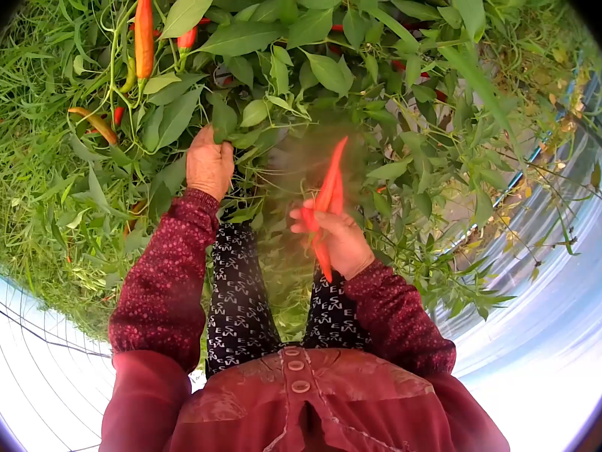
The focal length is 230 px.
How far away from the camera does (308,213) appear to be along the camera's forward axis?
0.347m

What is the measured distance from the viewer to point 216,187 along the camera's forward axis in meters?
0.298

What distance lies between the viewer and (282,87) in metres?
0.236

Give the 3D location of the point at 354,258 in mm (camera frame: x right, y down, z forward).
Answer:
(77, 48, 328)

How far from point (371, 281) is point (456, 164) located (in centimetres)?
26.5

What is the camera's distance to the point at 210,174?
284 millimetres

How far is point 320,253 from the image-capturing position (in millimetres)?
366

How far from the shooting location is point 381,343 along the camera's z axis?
31.2 centimetres

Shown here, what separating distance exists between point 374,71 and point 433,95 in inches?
4.44

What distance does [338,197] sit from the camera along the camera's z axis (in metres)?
0.331

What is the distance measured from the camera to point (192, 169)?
0.288 metres

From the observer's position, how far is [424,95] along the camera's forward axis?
28.6 cm

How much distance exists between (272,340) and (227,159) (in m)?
0.375

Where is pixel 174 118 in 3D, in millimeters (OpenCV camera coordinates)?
(-146, -125, 218)

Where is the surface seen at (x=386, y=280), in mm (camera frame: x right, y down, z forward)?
(128, 81, 322)
